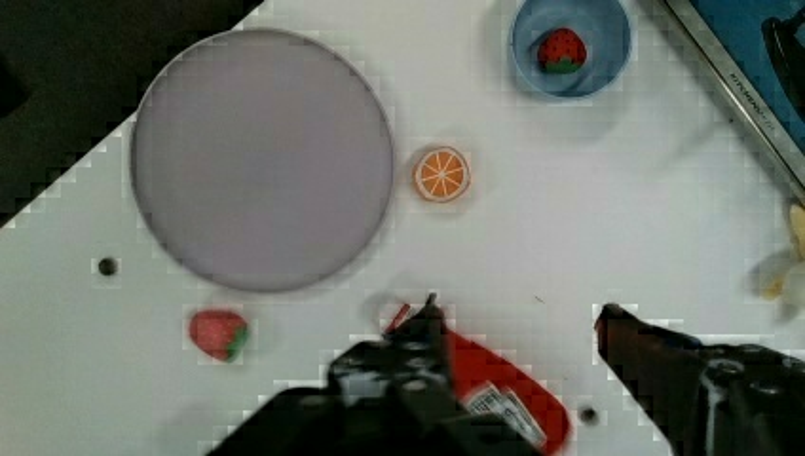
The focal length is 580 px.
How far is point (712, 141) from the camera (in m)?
0.591
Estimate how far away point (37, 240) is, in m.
0.580
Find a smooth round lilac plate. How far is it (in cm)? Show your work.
Position in the image: (261, 158)
Opposite edges: (131, 160), (393, 160)
Size in the image = 393 - 131 = 262 px
True size: about 24.8 cm
Depth = focal length * true size / size in the image = 580 * 24.8 / 262 = 54.9 cm
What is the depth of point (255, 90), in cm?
56.2
